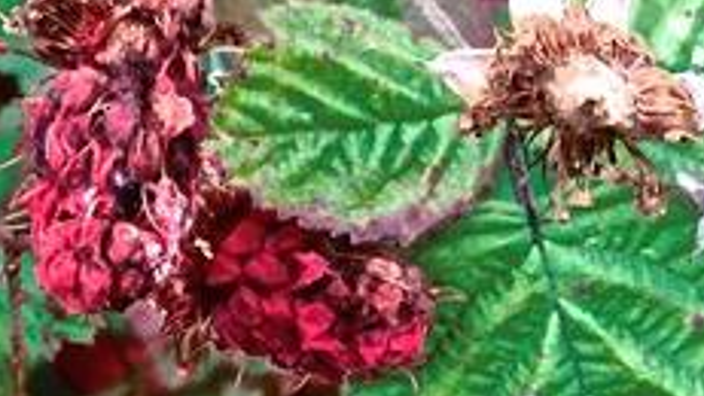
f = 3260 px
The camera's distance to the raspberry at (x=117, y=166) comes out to 23.4 centimeters.
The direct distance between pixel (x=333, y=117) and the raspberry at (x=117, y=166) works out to 3.1 centimeters.
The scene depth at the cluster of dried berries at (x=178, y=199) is 23.6 centimeters.
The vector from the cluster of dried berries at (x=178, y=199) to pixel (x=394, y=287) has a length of 2.8 centimeters.
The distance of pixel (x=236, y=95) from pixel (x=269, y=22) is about 0.9 centimeters.
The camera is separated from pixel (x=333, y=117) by 25.9 centimeters.
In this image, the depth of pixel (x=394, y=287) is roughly 25.5 centimeters.
